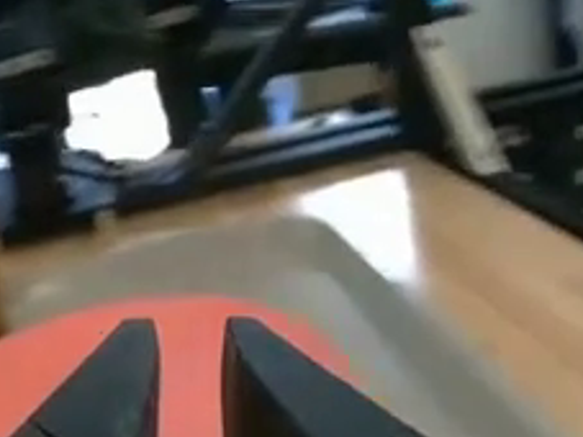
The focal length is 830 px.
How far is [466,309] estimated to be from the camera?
1.782ft

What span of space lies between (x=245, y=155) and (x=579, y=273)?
1.159 feet

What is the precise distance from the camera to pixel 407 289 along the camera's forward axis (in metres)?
0.528

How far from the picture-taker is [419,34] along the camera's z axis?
31.70 inches

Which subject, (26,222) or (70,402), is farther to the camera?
(26,222)

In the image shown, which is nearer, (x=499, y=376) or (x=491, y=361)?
(x=499, y=376)

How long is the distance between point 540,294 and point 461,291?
0.150 feet

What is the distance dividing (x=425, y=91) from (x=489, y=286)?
0.296m

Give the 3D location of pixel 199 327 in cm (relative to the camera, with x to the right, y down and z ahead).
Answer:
(-5.9, 6.8, 51.7)

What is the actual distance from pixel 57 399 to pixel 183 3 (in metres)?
0.584

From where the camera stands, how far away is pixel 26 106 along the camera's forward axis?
58.6 centimetres

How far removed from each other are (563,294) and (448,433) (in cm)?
16.3

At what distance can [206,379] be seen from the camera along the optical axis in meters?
0.468

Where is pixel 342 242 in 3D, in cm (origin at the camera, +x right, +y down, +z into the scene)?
(3.2, 1.7, 60.7)

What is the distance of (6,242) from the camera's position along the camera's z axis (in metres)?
0.728

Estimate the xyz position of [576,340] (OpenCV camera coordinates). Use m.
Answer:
(0.151, 0.067, 0.497)

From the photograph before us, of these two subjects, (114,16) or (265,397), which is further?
(114,16)

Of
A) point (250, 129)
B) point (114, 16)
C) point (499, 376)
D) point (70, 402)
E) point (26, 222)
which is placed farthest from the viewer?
point (250, 129)

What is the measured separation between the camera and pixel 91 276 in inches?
24.74

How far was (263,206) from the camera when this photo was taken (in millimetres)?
751

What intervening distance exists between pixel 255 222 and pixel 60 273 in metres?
0.159

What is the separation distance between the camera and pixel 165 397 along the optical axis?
458 mm

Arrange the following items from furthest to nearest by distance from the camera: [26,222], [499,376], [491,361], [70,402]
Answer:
[26,222] → [491,361] → [499,376] → [70,402]
